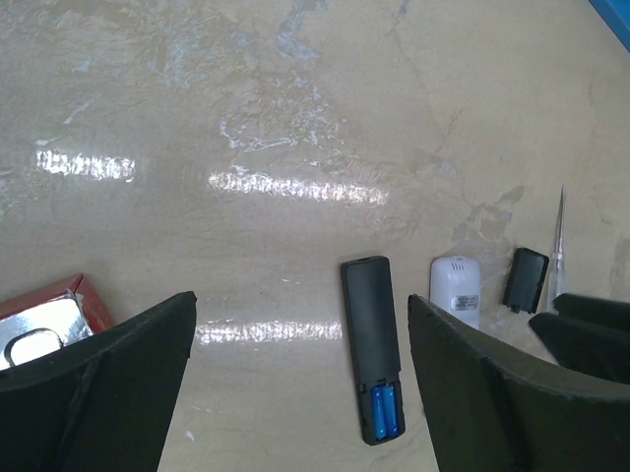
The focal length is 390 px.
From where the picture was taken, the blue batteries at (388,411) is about 302 millimetres away.
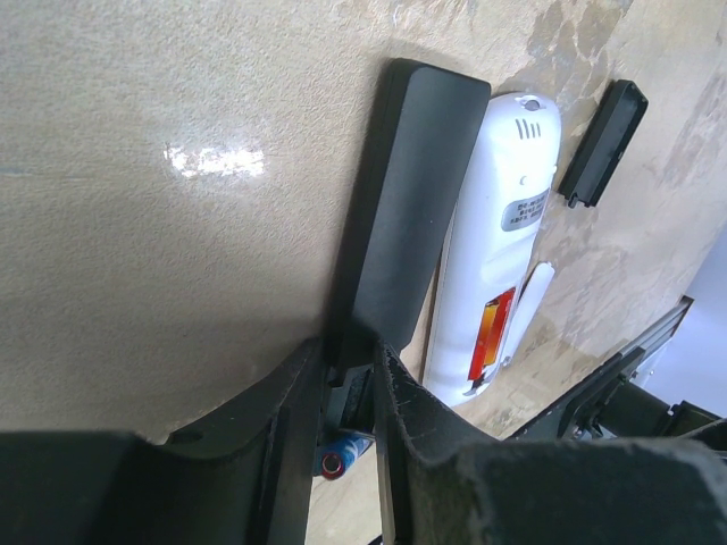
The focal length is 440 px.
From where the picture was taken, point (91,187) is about 84 millimetres away.
